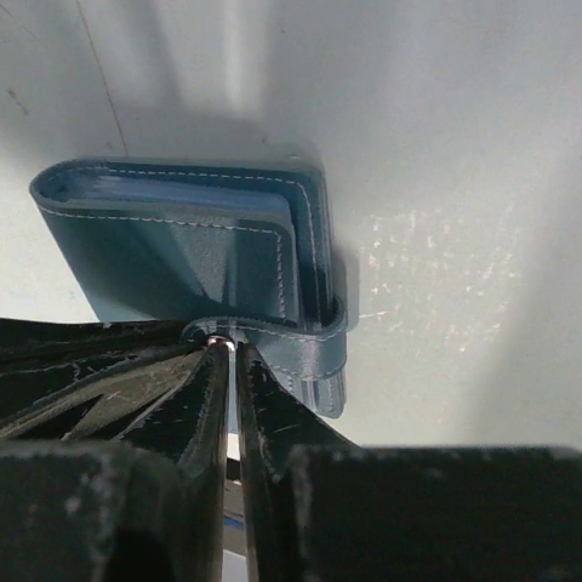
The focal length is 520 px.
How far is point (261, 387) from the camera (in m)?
0.107
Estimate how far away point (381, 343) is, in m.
0.155
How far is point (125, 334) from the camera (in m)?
0.139
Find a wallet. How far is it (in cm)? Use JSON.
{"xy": [195, 241], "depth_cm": 13.4}
